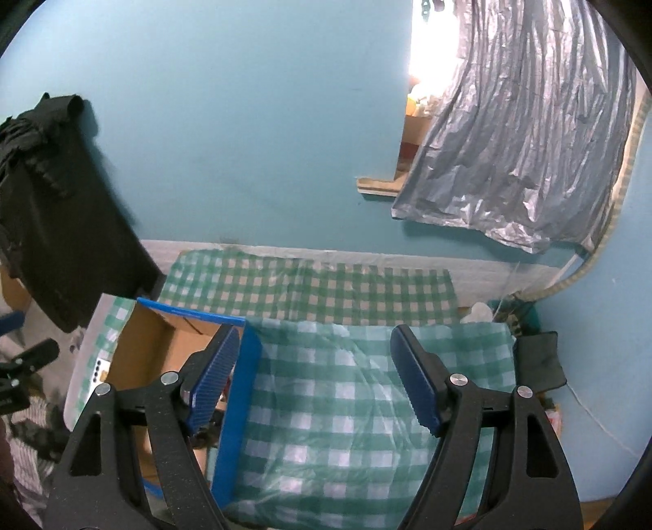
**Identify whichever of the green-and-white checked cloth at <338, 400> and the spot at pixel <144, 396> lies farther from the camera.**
The green-and-white checked cloth at <338, 400>

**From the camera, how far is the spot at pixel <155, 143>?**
610 mm

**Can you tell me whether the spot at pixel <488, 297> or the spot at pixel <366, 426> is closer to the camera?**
The spot at pixel <366, 426>

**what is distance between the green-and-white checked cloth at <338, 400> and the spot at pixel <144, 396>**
368 mm

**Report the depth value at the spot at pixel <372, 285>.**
890 mm

